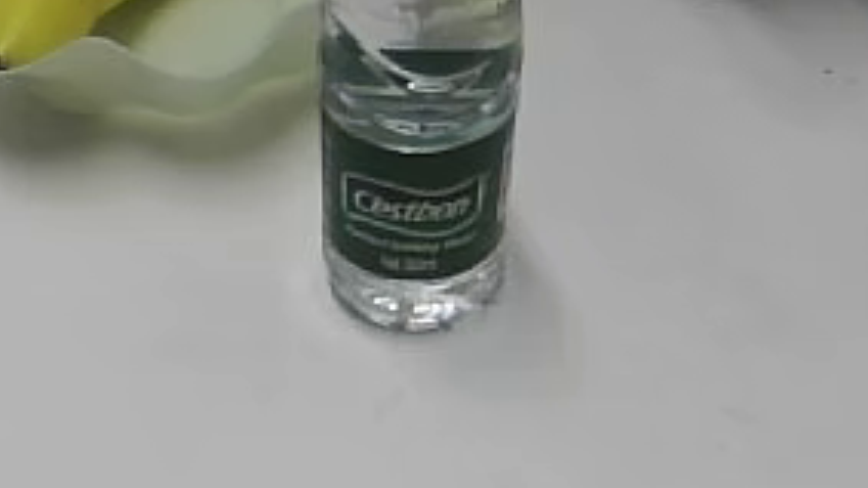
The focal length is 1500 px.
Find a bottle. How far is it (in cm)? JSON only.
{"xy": [418, 7], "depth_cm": 39.1}
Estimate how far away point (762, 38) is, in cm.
58.3
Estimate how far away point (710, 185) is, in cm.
52.4
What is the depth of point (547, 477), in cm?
43.6
